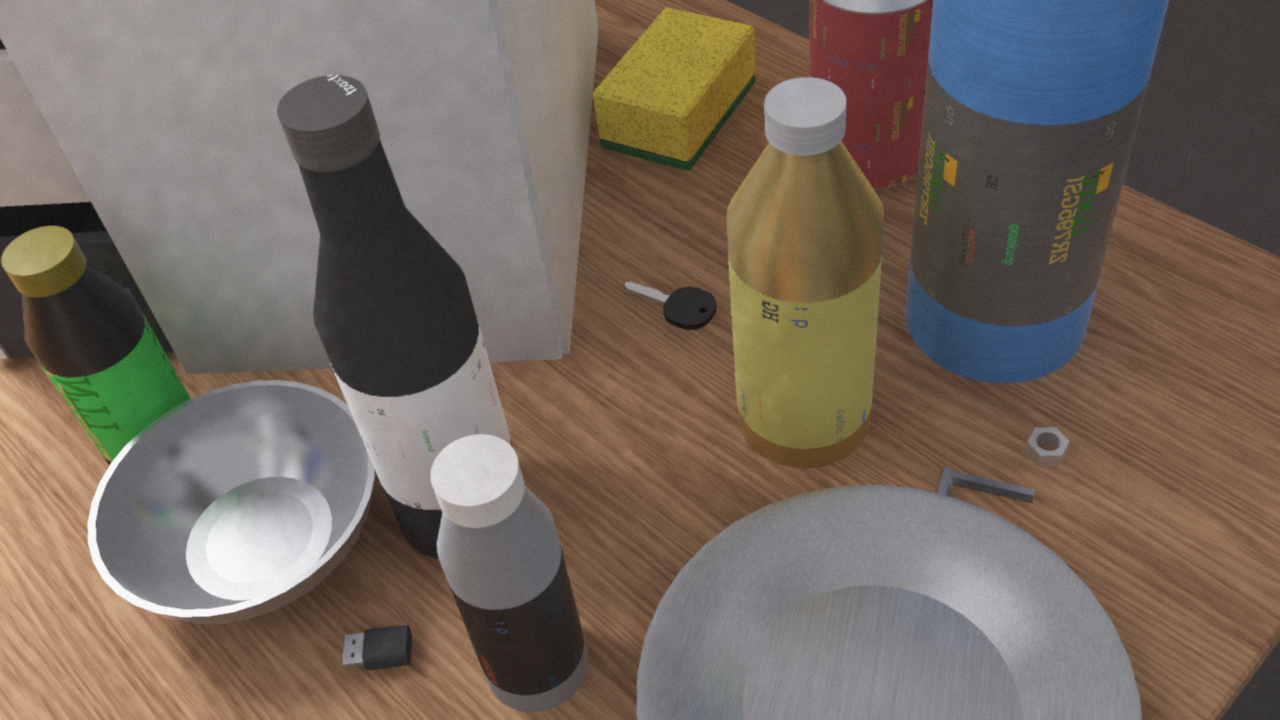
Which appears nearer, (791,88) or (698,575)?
(791,88)

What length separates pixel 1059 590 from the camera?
510mm

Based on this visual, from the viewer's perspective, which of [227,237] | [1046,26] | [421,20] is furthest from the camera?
[227,237]

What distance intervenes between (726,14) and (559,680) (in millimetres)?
492

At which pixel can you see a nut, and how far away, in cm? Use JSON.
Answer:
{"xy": [1049, 439], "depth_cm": 57.6}

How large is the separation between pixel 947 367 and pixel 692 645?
0.647 feet

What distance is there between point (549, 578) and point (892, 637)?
0.15 metres

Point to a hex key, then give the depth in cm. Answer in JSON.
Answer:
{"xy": [980, 485], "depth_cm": 56.2}

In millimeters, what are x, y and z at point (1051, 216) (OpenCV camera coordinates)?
(171, -60, 525)

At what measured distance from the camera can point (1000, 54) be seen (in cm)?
47.5

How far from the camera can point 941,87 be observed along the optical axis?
51.2cm

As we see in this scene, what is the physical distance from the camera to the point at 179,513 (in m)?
0.59

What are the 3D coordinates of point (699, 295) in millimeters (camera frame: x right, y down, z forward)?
(31, -34, 658)

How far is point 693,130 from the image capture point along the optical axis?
28.18 inches

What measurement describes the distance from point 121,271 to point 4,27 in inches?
5.81

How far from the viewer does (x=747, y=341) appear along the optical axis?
537mm

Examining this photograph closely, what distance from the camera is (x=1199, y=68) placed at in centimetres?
204.9

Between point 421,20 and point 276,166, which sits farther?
point 276,166

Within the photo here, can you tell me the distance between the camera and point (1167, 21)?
2.14 meters
